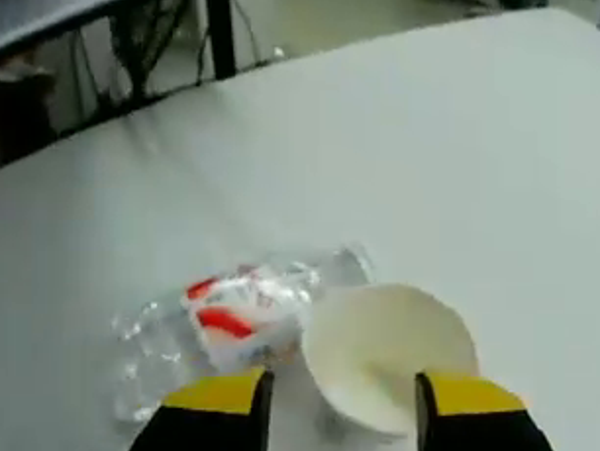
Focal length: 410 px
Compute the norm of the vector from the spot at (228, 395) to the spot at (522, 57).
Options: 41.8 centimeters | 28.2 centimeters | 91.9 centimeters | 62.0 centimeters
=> 62.0 centimeters
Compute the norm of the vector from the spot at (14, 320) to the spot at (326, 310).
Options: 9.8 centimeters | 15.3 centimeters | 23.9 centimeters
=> 23.9 centimeters
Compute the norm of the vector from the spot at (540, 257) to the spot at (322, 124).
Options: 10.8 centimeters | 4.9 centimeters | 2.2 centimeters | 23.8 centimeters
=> 23.8 centimeters
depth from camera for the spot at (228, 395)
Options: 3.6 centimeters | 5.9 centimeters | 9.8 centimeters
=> 9.8 centimeters
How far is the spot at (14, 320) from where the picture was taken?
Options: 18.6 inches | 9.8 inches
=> 9.8 inches
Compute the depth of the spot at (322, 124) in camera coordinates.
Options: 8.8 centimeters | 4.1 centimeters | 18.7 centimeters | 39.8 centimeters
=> 39.8 centimeters
